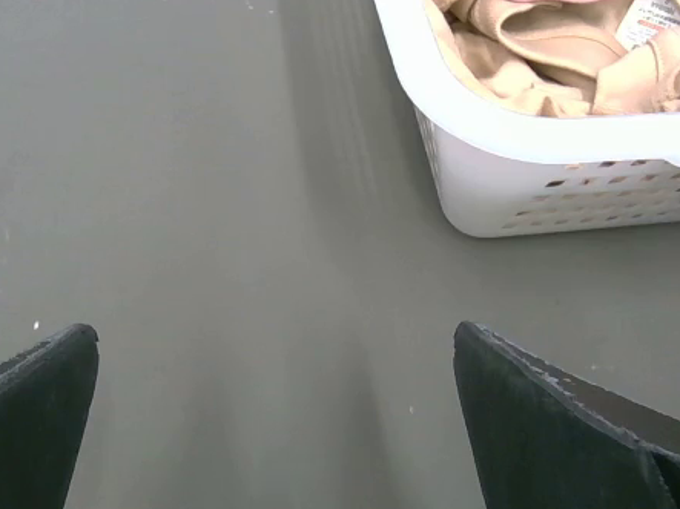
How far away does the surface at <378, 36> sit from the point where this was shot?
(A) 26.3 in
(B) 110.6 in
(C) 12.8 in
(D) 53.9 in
C
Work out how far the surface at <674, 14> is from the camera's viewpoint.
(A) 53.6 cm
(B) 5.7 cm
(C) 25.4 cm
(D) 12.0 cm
C
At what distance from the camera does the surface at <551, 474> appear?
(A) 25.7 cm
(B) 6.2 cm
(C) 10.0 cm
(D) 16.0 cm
C
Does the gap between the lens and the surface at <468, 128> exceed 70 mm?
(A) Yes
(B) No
A
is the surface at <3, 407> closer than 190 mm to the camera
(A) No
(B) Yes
B
